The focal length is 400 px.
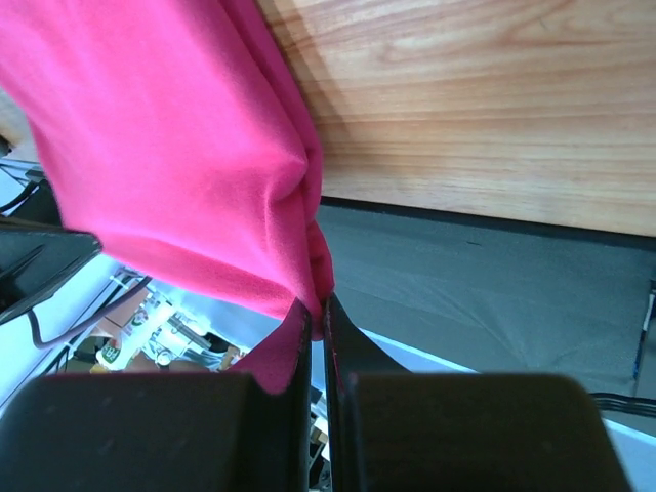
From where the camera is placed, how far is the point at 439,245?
13.8cm

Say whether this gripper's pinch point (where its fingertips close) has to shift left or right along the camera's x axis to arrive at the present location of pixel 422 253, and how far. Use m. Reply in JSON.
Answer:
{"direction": "right", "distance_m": 0.038}

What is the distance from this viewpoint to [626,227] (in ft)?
0.301

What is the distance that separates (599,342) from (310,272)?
0.100m

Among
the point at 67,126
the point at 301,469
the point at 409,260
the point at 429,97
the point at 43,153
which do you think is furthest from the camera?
the point at 43,153

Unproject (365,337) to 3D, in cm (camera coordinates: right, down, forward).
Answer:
(1.0, 2.3, 9.9)

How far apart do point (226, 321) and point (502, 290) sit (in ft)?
1.896

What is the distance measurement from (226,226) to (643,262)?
0.133 metres

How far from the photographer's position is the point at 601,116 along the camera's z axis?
2.94 inches

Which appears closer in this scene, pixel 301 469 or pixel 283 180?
pixel 301 469

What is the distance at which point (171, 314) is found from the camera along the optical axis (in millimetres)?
931

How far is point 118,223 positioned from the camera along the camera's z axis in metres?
0.225

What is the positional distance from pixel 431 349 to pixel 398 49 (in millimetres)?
171

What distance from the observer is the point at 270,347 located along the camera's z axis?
9.1cm

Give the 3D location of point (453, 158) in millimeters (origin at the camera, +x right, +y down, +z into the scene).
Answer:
(34, -23, 104)

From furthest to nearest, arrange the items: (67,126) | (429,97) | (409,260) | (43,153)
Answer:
(43,153)
(67,126)
(409,260)
(429,97)

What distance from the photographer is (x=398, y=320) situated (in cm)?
21.0

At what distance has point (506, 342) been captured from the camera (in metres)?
0.167

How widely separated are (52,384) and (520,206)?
10.6 centimetres

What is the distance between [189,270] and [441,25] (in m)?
0.168

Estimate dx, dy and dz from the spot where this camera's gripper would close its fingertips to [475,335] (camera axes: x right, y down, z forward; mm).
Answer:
(69, 20, 27)

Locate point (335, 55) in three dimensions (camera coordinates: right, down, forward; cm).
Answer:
(0.3, -4.6, 9.7)

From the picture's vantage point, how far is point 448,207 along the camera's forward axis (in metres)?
0.122

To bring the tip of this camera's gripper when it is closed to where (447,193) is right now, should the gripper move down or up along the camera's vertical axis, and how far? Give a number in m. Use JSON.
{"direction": "up", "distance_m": 0.035}

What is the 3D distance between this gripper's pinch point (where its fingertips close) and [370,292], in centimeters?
5.9

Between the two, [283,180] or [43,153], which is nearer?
[283,180]

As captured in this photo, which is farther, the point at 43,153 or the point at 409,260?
the point at 43,153
